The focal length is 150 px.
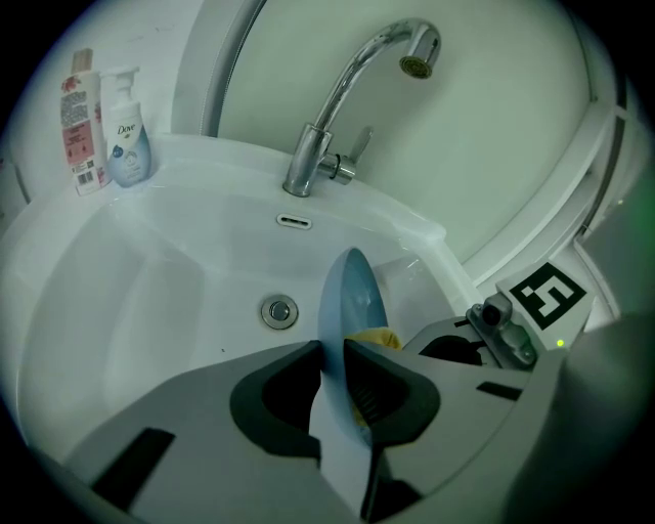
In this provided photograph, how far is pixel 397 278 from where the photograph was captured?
357 mm

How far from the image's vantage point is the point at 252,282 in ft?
0.841

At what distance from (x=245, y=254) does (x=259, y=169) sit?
0.489 feet

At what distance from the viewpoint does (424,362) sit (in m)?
0.063

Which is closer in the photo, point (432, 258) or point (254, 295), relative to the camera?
point (254, 295)

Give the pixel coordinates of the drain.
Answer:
(278, 311)

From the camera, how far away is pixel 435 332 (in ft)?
0.440

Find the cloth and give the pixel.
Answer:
[374,337]

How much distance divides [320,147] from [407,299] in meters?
0.346

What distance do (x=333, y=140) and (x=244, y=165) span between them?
0.816 feet

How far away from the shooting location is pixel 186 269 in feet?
0.676

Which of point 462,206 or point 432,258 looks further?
point 462,206

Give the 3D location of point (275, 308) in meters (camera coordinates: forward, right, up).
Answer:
(0.252, -0.091, -0.077)

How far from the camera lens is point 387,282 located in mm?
363

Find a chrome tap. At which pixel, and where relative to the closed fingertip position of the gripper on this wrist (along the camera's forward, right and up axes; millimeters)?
[306, 161], offset (89, -41, 202)

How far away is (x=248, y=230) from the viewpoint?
8.59 inches

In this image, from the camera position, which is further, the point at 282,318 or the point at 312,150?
the point at 282,318

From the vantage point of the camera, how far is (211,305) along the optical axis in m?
0.206

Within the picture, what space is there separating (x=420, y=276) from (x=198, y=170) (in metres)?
0.474

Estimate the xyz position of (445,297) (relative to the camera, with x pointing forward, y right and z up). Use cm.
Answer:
(27.9, 24.7, -7.1)
